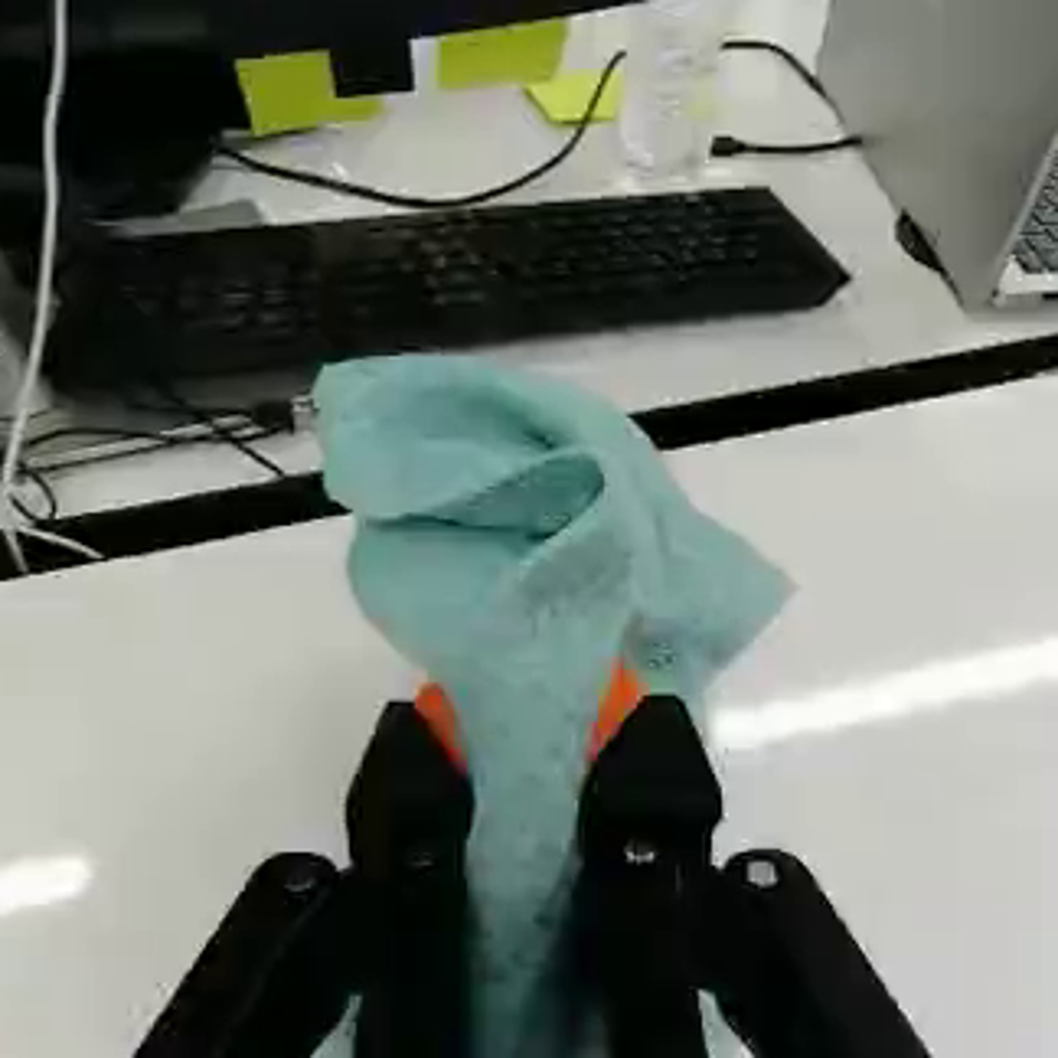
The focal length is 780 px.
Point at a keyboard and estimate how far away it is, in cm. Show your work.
Location: (279, 298)
Edge pixels: (54, 325), (809, 232)
Size in pixels = √((809 - 54)² + (325 - 232)²) = 761 px
Real size ≈ 43.0 cm
Distance = focal length × real size / size in pixels = 780 × 43.0 / 761 = 44.1 cm
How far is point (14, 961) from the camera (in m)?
0.26
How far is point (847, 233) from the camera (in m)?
0.51
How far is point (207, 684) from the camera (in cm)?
32.5
